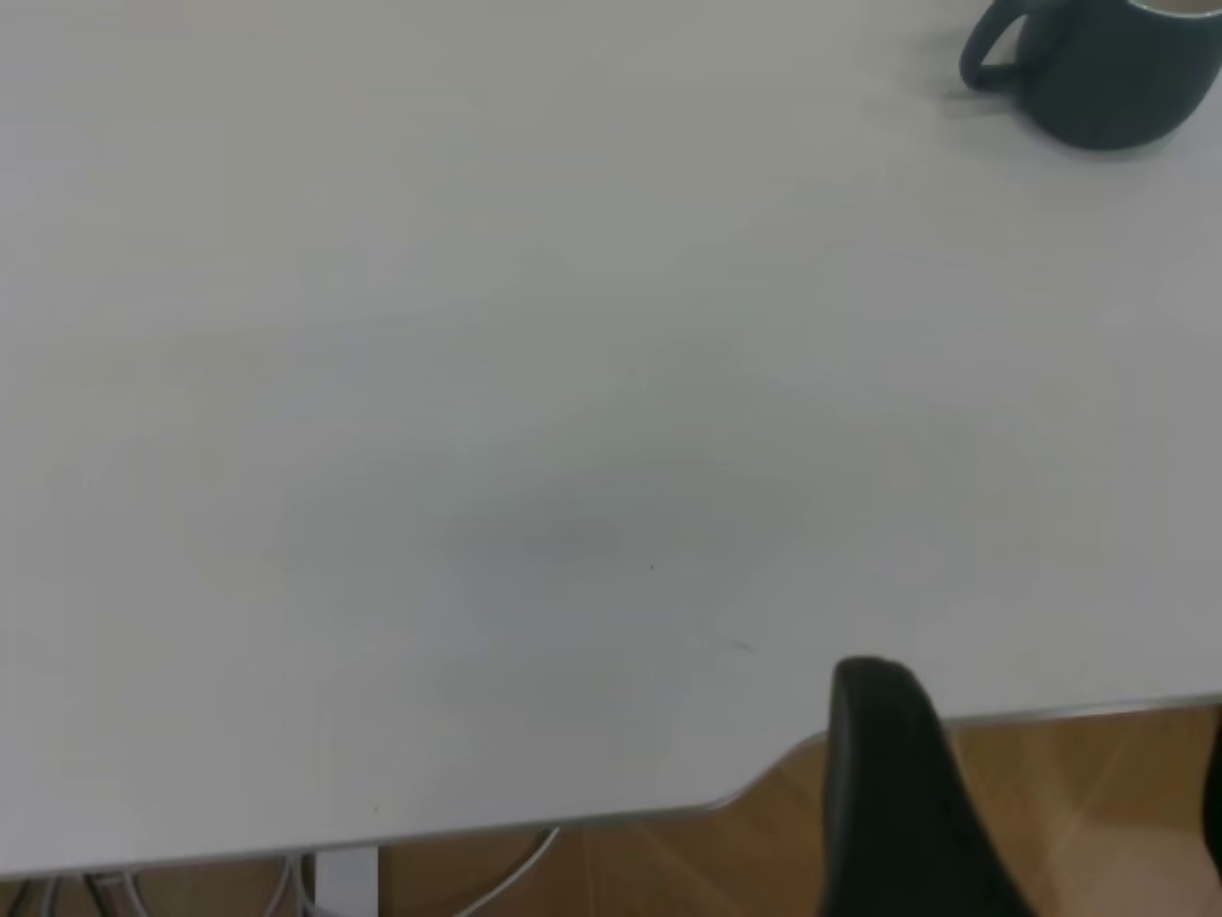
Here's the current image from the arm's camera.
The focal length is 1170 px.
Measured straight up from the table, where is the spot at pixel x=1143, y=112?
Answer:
about 3.3 cm
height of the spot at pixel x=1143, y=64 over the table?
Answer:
about 6.1 cm
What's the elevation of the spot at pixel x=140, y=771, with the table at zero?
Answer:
about 0.0 cm
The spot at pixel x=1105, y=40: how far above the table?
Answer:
about 6.5 cm
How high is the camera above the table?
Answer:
about 45.5 cm
